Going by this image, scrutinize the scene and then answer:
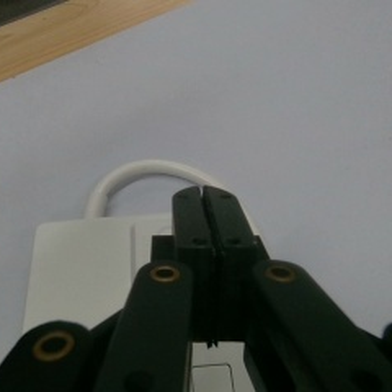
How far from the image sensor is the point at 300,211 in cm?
18.4

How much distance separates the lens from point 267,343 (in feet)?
0.23

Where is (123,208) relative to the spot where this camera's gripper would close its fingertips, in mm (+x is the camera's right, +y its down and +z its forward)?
(-38, -1, 70)

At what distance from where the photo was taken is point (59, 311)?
0.434ft

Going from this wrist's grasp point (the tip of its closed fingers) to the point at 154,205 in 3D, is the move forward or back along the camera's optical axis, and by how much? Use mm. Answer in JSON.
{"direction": "forward", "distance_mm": 70}

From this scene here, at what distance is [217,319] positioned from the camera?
0.264 feet

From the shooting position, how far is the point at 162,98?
0.730ft

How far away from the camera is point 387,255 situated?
0.17 meters

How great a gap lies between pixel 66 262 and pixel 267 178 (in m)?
0.11

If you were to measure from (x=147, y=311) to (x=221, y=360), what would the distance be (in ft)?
0.24

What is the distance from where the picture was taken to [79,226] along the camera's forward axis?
15.0cm

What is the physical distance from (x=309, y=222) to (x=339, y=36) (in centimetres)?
14.7

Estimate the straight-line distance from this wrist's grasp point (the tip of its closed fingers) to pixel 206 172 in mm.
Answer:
84

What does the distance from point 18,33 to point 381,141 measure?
0.29 meters

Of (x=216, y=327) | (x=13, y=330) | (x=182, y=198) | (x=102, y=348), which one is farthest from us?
(x=13, y=330)

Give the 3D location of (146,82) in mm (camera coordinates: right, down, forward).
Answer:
(-33, -74, 230)

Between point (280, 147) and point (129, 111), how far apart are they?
9.2cm

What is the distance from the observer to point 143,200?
0.18 m

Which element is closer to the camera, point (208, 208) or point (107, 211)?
point (208, 208)

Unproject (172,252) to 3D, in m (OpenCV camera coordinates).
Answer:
(-0.006, 0.014, 0.087)

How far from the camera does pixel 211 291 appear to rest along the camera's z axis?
0.08 metres

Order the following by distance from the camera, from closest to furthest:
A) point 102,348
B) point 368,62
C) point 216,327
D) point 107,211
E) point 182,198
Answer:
point 102,348 → point 216,327 → point 182,198 → point 107,211 → point 368,62

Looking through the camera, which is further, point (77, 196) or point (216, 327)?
point (77, 196)

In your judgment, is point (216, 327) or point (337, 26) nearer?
point (216, 327)

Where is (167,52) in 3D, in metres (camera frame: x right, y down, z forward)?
(-0.020, -0.099, 0.244)

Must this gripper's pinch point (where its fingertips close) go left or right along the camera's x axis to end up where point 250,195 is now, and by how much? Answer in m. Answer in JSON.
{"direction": "right", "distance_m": 0.028}

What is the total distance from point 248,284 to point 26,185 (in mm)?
157
